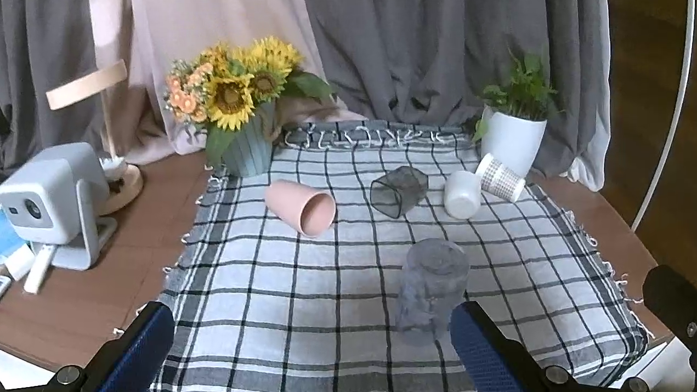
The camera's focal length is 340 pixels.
How long is the pink cup @ (301, 205), as best you can tell, in cm? Answer: approximately 11.8 cm
Quick one: is the pink cup @ (301, 205) under 3 cm wide? Answer: no
Estimate depth: the white patterned cup @ (500, 177). (Unit: cm) Answer: approximately 56.3 cm
Compute the norm of the vector from the sunflower vase @ (245, 111) to the white projector @ (53, 204). (Unit: cm) Answer: approximately 34.1 cm
Quick one: the potted plant or the checked cloth, which is farther out from the camera? Answer: the potted plant
Report the depth value at the sunflower vase. (Unit: cm) Answer: approximately 52.7 cm
